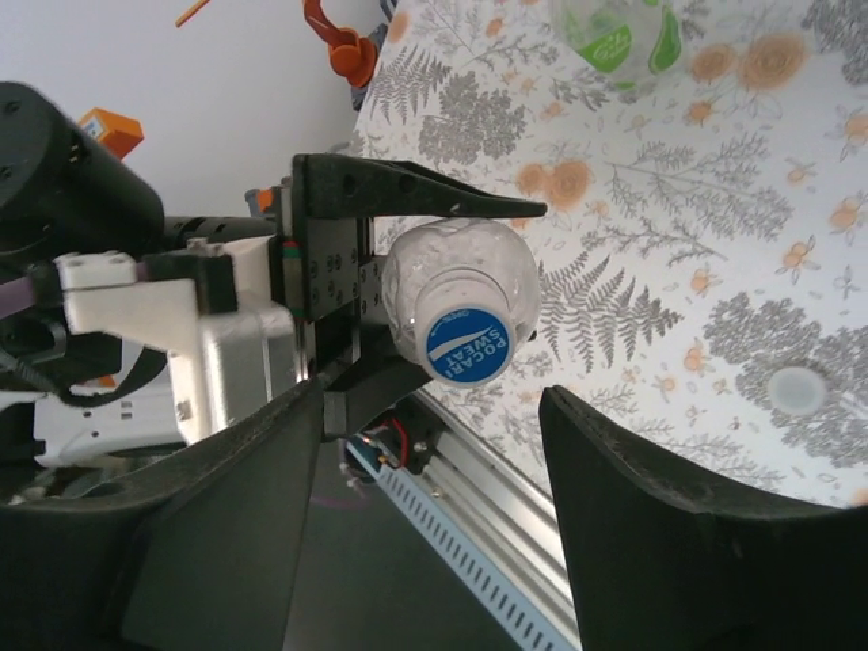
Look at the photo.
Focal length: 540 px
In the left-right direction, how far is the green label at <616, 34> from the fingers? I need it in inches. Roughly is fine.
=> 5 inches right
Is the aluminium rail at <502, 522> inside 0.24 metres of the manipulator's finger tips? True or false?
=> false
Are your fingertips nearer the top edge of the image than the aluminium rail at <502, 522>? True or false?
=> true
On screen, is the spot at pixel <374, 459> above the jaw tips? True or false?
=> false
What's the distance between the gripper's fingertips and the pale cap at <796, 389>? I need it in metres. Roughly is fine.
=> 0.31 metres
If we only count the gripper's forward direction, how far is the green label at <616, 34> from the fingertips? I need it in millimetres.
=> 307 millimetres
